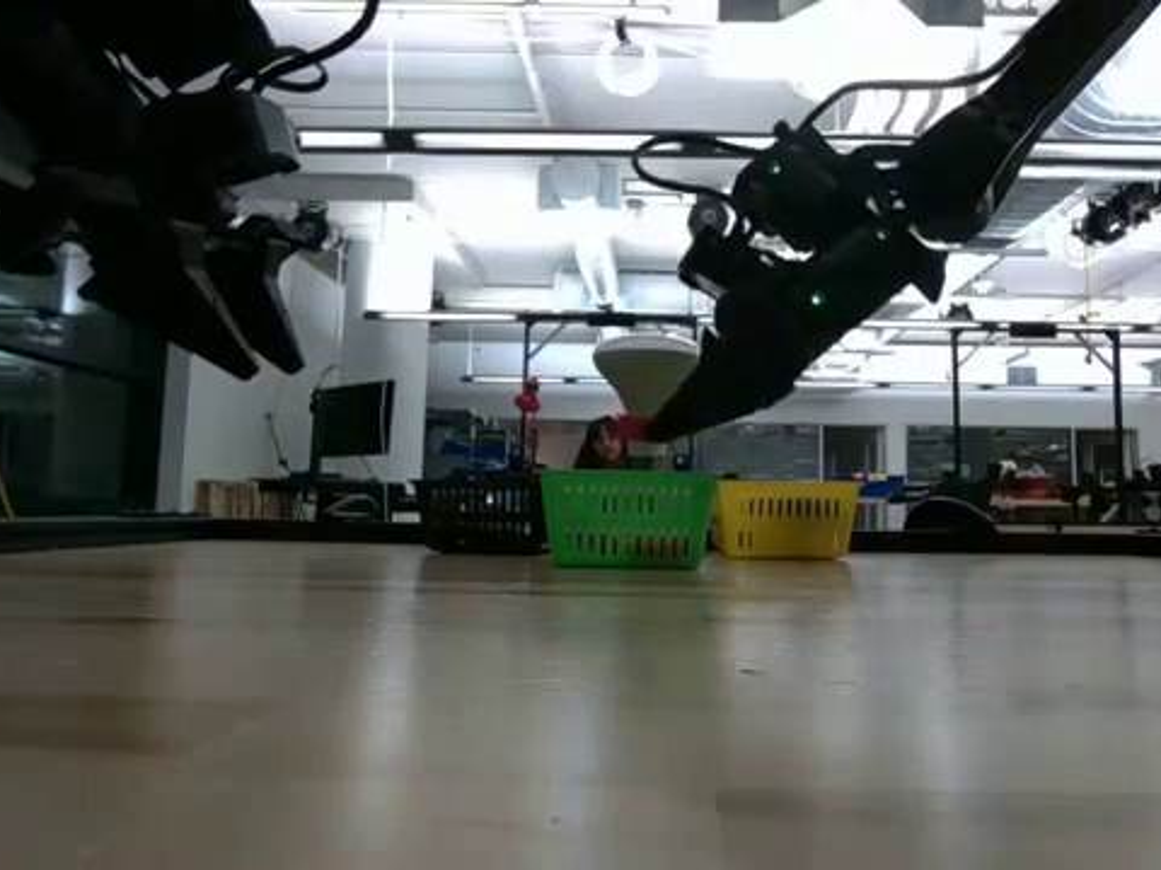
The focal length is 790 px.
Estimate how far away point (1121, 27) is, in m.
0.463
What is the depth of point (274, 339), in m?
0.445
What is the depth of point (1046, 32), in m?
0.476
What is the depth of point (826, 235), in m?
0.543
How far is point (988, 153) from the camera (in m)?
0.473
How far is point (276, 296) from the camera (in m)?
0.451
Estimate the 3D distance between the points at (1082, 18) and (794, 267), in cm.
22.0
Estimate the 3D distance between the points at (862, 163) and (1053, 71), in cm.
12.1
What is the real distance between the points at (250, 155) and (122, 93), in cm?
7.3
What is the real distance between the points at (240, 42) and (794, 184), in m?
0.334
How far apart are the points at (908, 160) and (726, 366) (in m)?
0.165
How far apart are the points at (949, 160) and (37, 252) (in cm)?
46.2
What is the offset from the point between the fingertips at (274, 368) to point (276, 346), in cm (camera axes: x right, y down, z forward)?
-0.8, -1.4, 2.0
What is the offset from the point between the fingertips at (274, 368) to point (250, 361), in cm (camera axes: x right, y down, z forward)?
0.1, -0.1, -2.6
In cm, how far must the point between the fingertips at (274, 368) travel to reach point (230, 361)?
2.9
